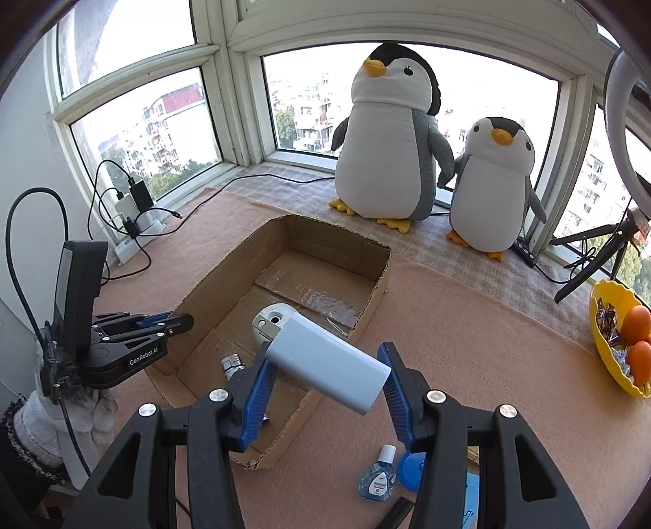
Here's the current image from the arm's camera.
Imagine the robot picked up the box at (330, 272) and placed it at the white charger block at (304, 349). Would it have moved the object closer to the camera or farther from the camera?
A) farther
B) closer
B
If the white charger block at (304, 349) were picked up and set down at the blue lid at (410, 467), which way would it have moved across the image: left or right?
A) left
B) right
B
Would a 1 centimeter gap between the fingers be wide enough for the white charger block at (304, 349)?
A) No
B) Yes
A
